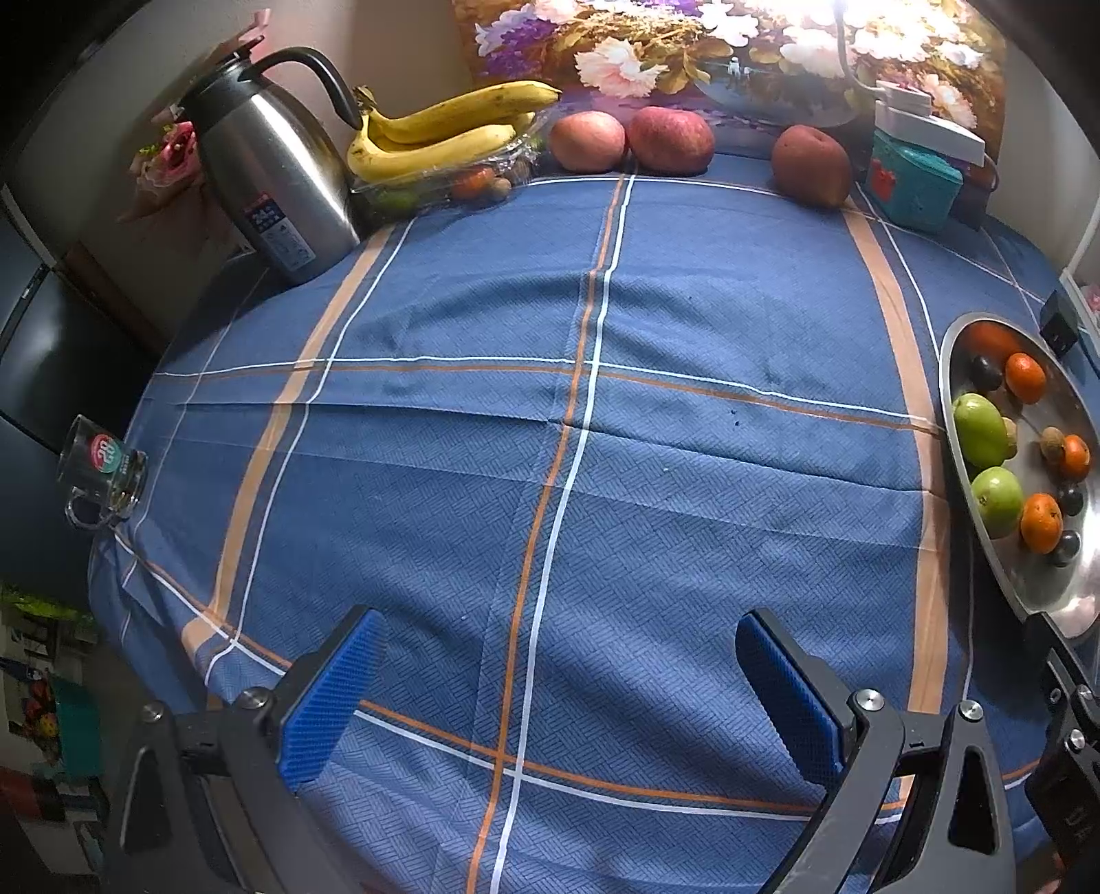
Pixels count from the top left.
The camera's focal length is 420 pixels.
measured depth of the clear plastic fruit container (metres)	0.30
